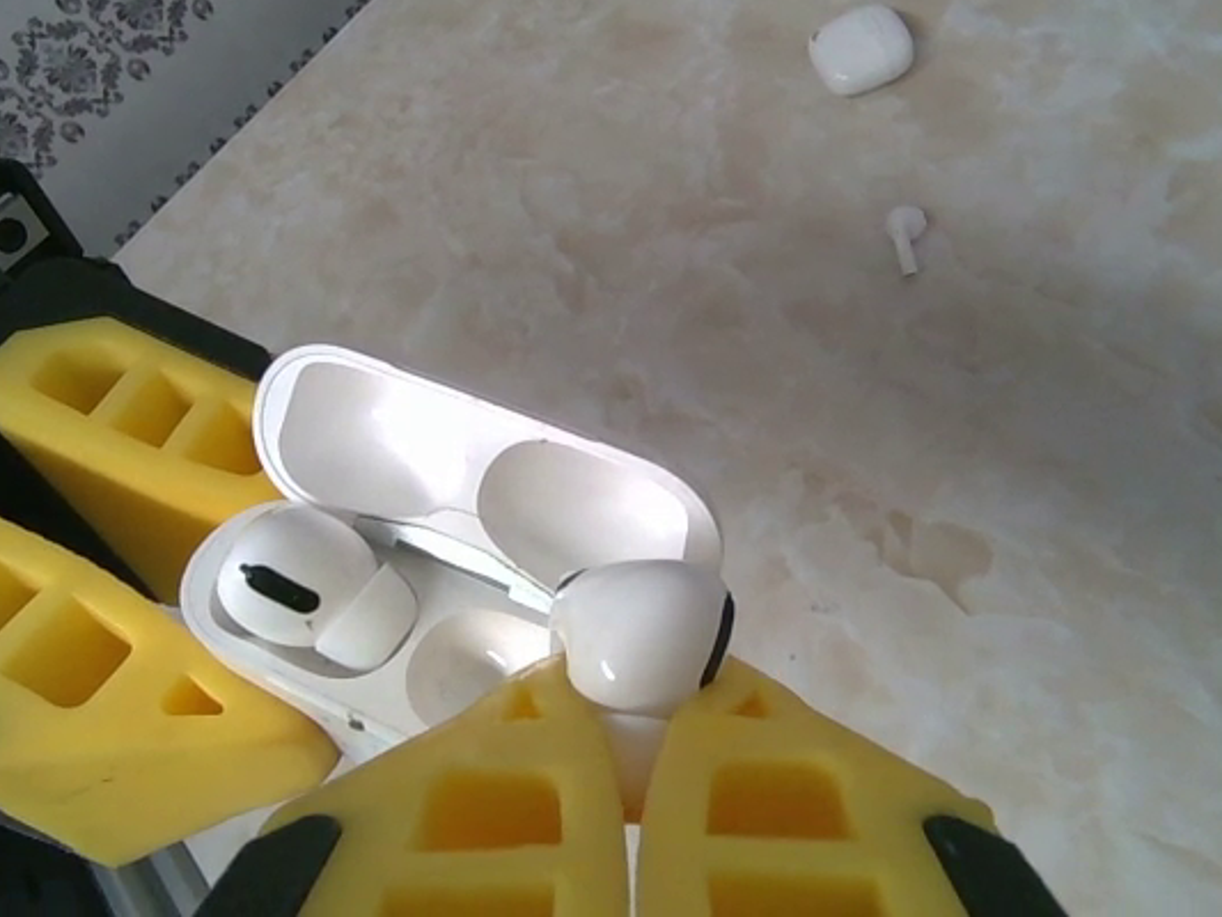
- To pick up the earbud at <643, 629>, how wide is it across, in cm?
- 1.7cm
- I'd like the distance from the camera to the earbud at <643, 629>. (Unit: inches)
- 3.2in
